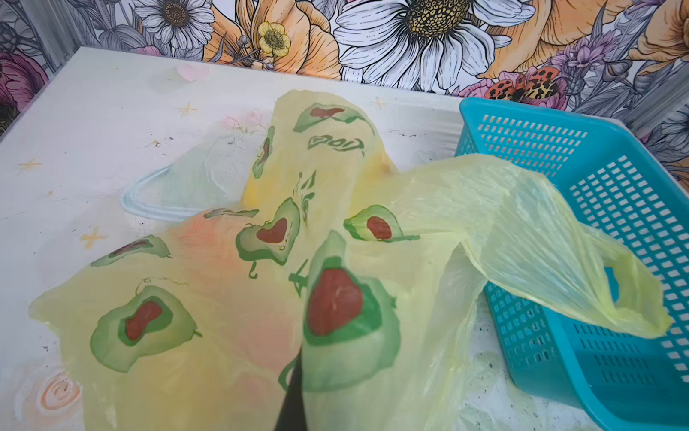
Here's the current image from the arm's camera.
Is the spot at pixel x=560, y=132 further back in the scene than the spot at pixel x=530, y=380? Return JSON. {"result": true}
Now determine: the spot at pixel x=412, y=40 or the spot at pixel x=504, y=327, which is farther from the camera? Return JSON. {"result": "spot at pixel x=412, y=40"}
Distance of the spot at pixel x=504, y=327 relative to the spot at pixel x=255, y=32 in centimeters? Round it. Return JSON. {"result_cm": 55}
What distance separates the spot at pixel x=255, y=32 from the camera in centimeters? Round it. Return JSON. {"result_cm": 48}
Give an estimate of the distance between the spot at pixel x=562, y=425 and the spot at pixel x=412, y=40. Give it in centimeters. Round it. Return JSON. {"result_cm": 54}
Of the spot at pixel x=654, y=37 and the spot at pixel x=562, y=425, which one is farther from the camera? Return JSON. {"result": "spot at pixel x=654, y=37"}
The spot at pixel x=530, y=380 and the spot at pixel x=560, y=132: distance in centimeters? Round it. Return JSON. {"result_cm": 33}
